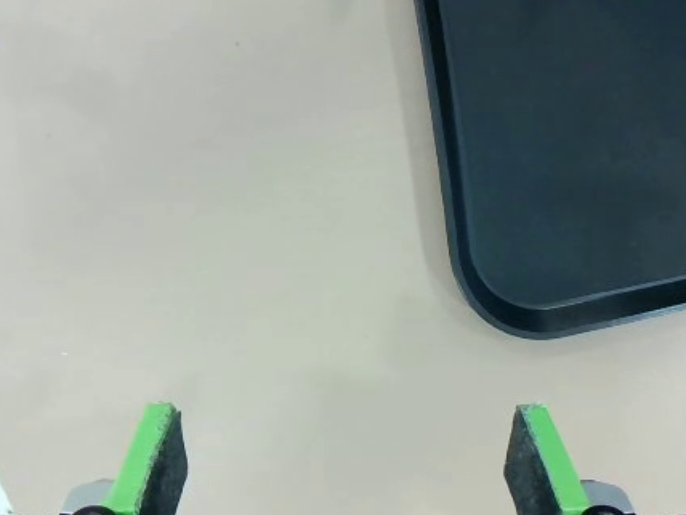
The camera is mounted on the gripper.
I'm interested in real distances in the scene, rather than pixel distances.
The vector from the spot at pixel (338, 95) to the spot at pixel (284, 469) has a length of 22.5 centimetres.
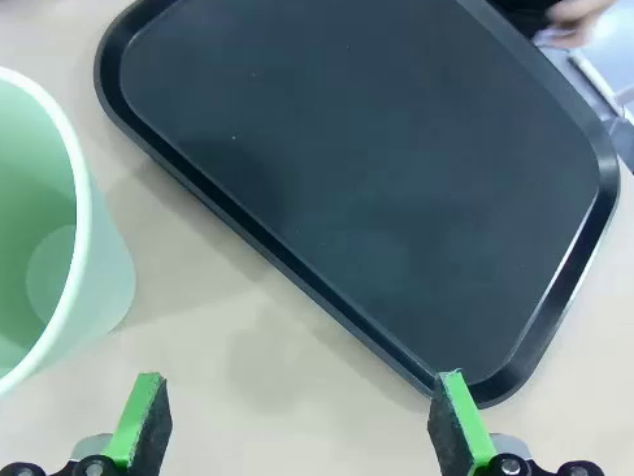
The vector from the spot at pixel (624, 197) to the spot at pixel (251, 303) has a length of 32.3 centimetres.
